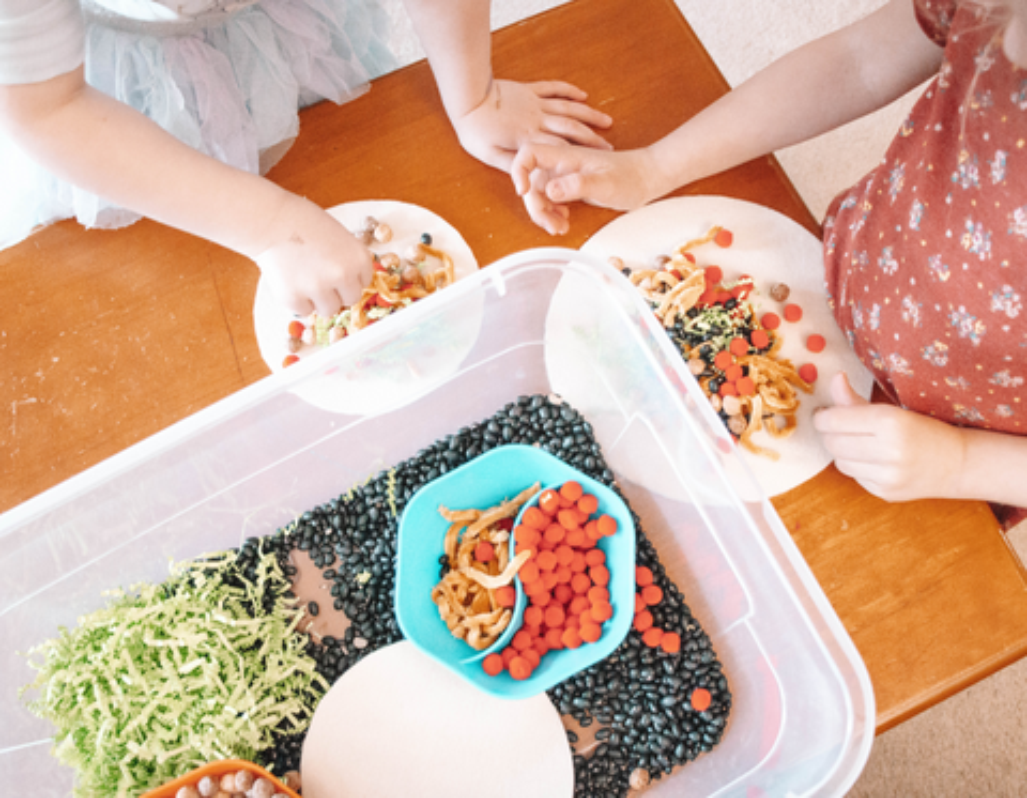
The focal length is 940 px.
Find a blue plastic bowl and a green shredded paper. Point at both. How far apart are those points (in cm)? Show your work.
Blue plastic bowl: at (486, 495), depth ≈ 54.1 cm
Green shredded paper: at (176, 677), depth ≈ 49.8 cm
Offset across the image ≈ 18.7 cm
Depth offset = 54.1 - 49.8 = 4.3 cm
Straight-line distance = sqrt(offset across the image^2 + depth offset^2) = sqrt(18.7^2 + 4.3^2) = 19.2 cm
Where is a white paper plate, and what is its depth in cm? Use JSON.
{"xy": [767, 266], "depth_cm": 54.4}
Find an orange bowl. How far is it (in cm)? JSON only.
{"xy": [217, 773], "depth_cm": 46.2}
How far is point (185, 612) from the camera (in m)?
0.507
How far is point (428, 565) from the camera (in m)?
0.528
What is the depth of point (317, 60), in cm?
55.4
